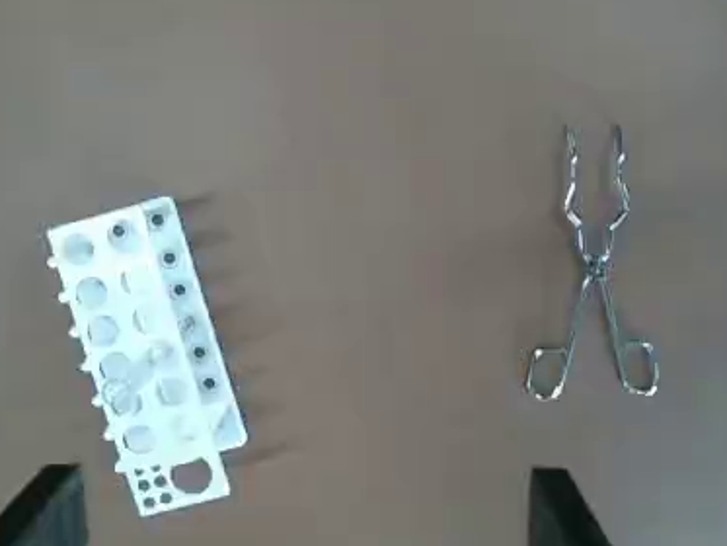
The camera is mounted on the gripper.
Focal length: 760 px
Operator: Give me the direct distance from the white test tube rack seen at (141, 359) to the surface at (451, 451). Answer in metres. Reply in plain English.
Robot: Measured point to point, the white test tube rack seen at (141, 359) and the surface at (451, 451) are 0.277 metres apart.
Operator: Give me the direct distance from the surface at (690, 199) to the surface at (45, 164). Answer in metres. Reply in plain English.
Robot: Measured point to point, the surface at (690, 199) and the surface at (45, 164) are 0.529 metres apart.
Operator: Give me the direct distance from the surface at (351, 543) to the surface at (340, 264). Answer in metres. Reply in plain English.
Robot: Measured point to point, the surface at (351, 543) and the surface at (340, 264) are 0.248 metres apart.
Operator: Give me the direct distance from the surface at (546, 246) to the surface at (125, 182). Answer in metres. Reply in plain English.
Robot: Measured point to point, the surface at (546, 246) and the surface at (125, 182) are 0.350 metres apart.
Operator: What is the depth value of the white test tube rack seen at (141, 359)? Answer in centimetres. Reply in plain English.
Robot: Measured from the camera, the white test tube rack seen at (141, 359) is 54.4 centimetres away.
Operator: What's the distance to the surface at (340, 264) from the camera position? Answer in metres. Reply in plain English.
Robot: Relative to the camera, the surface at (340, 264) sits at a depth of 0.628 metres.
